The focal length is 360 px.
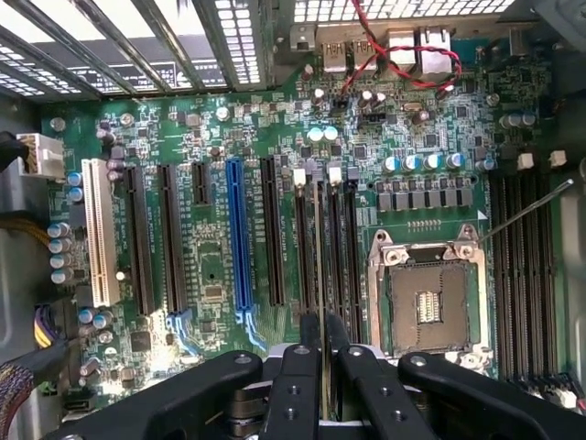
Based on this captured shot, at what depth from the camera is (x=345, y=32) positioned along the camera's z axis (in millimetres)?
196

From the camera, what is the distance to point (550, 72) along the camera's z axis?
232 millimetres

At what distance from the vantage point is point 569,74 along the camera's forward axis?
0.721 ft

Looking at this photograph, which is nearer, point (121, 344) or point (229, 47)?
point (229, 47)

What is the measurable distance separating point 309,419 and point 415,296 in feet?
0.566

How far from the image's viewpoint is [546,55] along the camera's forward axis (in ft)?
0.756

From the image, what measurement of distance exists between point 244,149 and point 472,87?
0.150 metres

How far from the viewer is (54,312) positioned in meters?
0.201

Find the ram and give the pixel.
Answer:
(320, 275)

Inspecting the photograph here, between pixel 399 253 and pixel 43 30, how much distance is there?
0.209 meters

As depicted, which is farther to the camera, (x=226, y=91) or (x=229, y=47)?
(x=226, y=91)

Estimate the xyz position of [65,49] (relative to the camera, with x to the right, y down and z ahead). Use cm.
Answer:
(-10.0, -7.7, 15.8)

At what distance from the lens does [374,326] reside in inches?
9.01

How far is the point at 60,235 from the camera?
0.703ft

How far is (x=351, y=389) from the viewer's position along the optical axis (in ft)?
0.308

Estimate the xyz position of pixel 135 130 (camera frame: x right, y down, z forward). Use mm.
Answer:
(-97, -58, 222)

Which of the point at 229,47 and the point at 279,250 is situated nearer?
the point at 229,47

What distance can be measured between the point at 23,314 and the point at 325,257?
17.8 centimetres
